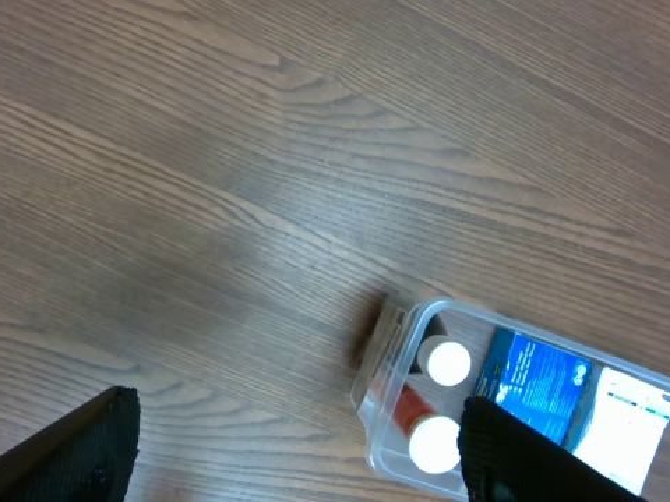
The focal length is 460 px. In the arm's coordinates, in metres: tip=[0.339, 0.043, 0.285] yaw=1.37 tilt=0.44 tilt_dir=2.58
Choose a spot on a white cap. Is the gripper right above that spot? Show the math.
White cap: at (433, 452)
Spot straight below the gripper: (240, 274)
Gap right in the image ~ 0.109 m
Gap up in the image ~ -0.094 m
Image right, in the arm's axes = (cos(yaw), sin(yaw)) = (cos(1.37), sin(1.37)) = (0.199, 0.980)
Image up, in the arm's axes = (-sin(yaw), cos(yaw)) = (-0.980, 0.199)
Move = gap right * image right + gap up * image up = 0.109 * (0.199, 0.980) + (-0.094) * (-0.980, 0.199) = (0.114, 0.088) m
Target = tip + move = (0.339, 0.043) + (0.114, 0.088) = (0.453, 0.131) m
Distance to move = sqrt(0.114**2 + 0.088**2) = 0.144 m
Lined up (within 0.02 m)? 0.144 >= 0.02, so no
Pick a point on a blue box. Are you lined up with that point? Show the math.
Blue box: at (533, 378)
Spot straight below the gripper: (240, 274)
Gap right in the image ~ 0.253 m
Gap up in the image ~ -0.090 m
Image right, in the arm's axes = (cos(yaw), sin(yaw)) = (cos(1.37), sin(1.37)) = (0.199, 0.980)
Image up, in the arm's axes = (-sin(yaw), cos(yaw)) = (-0.980, 0.199)
Move = gap right * image right + gap up * image up = 0.253 * (0.199, 0.980) + (-0.090) * (-0.980, 0.199) = (0.139, 0.230) m
Target = tip + move = (0.339, 0.043) + (0.139, 0.230) = (0.478, 0.273) m
Distance to move = sqrt(0.139**2 + 0.230**2) = 0.269 m
Lined up (within 0.02 m)? 0.269 >= 0.02, so no
